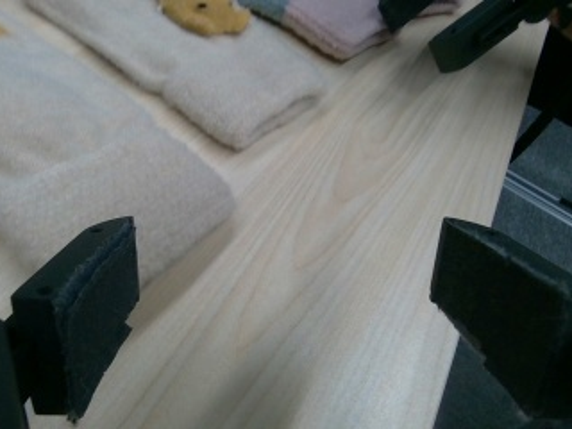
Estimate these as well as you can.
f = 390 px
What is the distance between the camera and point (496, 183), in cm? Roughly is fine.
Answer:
Around 22 centimetres.
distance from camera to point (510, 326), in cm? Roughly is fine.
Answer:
Around 8 centimetres.
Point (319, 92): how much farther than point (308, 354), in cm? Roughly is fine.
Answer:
Around 7 centimetres.
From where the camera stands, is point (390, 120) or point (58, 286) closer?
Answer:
Point (58, 286).
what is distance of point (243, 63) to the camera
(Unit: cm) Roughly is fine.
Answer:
Around 20 centimetres.
